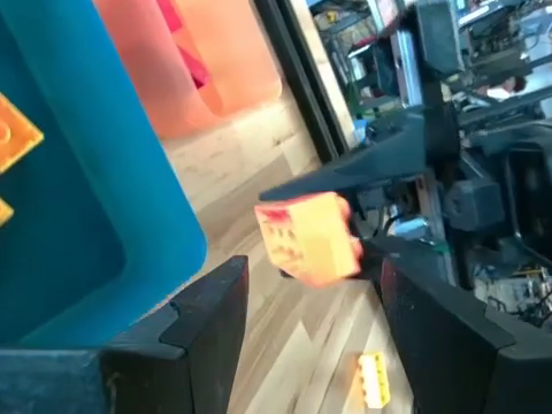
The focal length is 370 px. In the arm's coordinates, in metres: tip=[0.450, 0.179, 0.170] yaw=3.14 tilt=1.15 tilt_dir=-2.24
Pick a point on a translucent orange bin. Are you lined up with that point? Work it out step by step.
Translucent orange bin: at (220, 38)
Where the gripper would land if it went straight down: (42, 329)
Offset right in the picture ≈ 0.072 m
Offset up in the picture ≈ 0.274 m
Picture right, in the arm's axes = (cos(yaw), sin(yaw)) = (cos(3.14), sin(3.14)) = (-1.000, 0.002)
Picture up, in the arm's axes = (-sin(yaw), cos(yaw)) = (-0.002, -1.000)
Move = offset right * picture right + offset up * picture up = 0.072 * (-1.000, 0.002) + 0.274 * (-0.002, -1.000) = (-0.073, -0.274) m
Target = tip + move = (0.450, 0.179) + (-0.073, -0.274) = (0.377, -0.095) m
Length of the move = sqrt((-0.073)^2 + (-0.274)^2) = 0.284 m
Lined up (within 0.02 m)? 0.284 >= 0.02, so no
